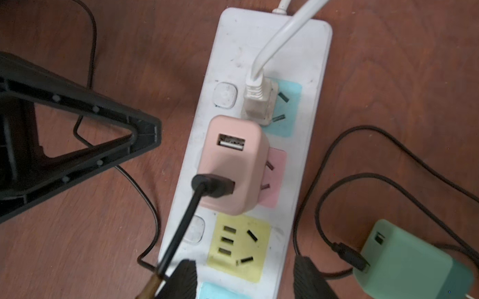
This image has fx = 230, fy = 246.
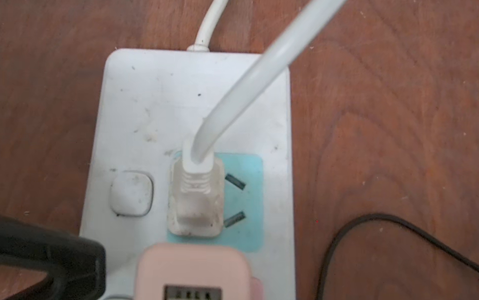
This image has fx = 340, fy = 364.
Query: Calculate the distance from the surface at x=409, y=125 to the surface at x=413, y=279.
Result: ~6.6 cm
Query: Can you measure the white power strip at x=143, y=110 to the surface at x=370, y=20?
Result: ~13.0 cm
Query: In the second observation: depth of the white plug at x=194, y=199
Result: ~11.1 cm
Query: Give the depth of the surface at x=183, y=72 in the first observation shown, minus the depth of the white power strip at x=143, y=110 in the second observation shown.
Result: 5.7 cm
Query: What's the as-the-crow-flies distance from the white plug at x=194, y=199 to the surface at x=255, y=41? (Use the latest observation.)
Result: ~10.1 cm
